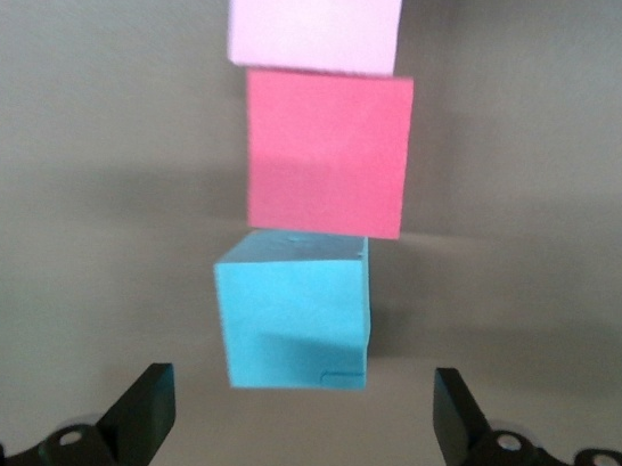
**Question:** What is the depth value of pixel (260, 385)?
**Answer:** Its depth is about 18.6 centimeters.

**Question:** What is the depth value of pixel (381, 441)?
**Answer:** Its depth is about 26.5 centimeters.

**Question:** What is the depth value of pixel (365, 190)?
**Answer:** Its depth is about 16.0 centimeters.

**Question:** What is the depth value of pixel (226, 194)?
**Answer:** Its depth is about 23.1 centimeters.

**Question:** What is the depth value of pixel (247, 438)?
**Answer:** Its depth is about 27.9 centimeters.

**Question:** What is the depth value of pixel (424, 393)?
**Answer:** Its depth is about 25.0 centimeters.

